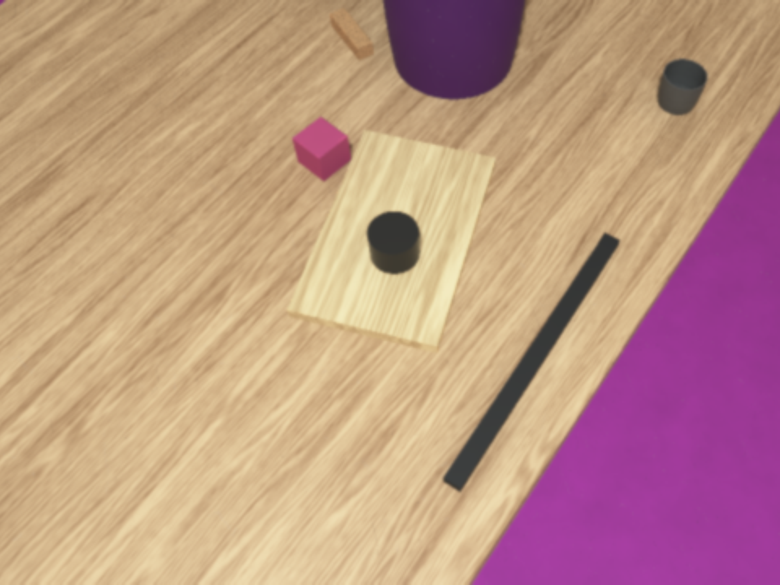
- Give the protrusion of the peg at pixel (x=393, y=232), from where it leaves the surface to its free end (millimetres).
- About 29 millimetres
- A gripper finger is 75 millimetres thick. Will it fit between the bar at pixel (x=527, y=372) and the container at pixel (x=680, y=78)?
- Yes
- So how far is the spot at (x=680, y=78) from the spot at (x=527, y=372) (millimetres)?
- About 339 millimetres
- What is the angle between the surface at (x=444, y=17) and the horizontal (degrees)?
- About 88°
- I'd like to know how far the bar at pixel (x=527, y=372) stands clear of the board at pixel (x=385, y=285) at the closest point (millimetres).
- About 58 millimetres
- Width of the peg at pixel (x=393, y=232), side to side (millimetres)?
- About 41 millimetres
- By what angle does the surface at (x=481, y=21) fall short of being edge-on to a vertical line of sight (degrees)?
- About 2°
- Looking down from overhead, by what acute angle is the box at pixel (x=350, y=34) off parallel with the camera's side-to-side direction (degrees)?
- About 60°
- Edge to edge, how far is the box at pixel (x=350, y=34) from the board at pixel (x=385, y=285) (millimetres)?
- About 99 millimetres
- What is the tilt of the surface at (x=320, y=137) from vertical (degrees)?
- About 90°
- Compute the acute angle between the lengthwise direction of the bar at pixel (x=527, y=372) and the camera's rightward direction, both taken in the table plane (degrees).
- About 55°
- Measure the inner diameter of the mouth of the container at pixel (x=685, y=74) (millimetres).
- About 37 millimetres
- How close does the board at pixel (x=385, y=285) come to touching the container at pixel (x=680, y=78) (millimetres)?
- About 169 millimetres
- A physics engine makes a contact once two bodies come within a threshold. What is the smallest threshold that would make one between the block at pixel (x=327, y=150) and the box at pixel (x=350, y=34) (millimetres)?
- About 104 millimetres
